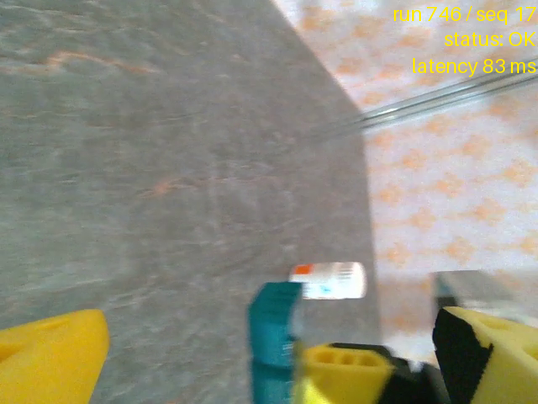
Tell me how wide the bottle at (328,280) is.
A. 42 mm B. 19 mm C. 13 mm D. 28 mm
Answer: A
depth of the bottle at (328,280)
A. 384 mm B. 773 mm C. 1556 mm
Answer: A
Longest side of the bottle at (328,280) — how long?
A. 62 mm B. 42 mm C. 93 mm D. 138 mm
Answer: C
